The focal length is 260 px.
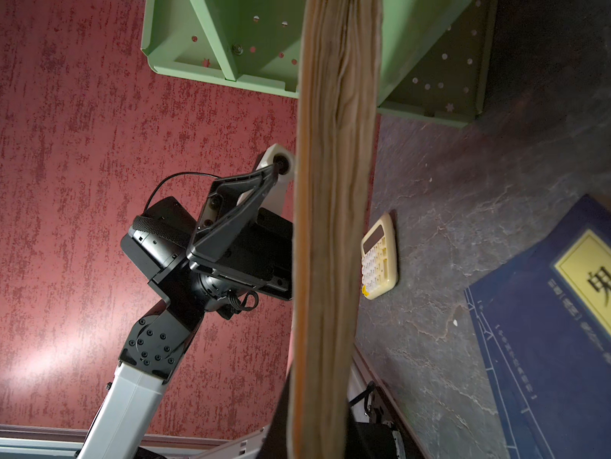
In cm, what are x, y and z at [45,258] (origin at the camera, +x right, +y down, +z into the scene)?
(-60.7, 6.3, 60.7)

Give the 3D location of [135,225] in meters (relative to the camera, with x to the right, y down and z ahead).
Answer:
(-0.179, -0.005, 0.272)

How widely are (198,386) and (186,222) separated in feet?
1.74

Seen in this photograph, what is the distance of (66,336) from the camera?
0.61 m

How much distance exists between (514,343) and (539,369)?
0.02 m

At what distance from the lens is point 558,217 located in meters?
0.19

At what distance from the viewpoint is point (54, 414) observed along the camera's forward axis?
613mm

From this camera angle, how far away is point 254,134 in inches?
25.50

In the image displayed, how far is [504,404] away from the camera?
0.20m

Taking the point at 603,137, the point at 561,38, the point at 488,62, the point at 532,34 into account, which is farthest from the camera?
the point at 488,62

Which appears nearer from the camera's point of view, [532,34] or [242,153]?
[532,34]

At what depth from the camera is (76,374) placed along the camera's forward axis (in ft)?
2.02

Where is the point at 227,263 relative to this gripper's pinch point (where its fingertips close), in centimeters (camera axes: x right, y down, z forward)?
(-6.2, -2.4, 10.4)

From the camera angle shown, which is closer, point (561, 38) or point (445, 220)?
point (561, 38)

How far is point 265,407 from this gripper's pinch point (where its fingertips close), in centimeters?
67.7

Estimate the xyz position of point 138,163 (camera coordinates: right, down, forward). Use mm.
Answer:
(-404, -149, 624)

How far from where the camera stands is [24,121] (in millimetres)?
599

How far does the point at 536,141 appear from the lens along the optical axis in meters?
0.21

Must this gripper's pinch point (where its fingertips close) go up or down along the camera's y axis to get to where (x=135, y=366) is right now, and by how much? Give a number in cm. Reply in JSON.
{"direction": "down", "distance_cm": 8.4}

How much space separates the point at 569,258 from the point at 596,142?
81 millimetres

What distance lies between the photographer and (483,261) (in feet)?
0.83

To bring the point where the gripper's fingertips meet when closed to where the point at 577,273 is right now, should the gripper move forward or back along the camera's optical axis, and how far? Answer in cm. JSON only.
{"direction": "forward", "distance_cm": 5.2}

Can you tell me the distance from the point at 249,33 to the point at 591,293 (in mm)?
344

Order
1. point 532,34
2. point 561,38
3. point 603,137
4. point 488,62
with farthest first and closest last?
point 488,62 > point 532,34 > point 561,38 > point 603,137

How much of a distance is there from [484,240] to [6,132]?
0.96m

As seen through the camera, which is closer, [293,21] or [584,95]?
[584,95]

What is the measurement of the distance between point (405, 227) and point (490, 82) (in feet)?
0.71
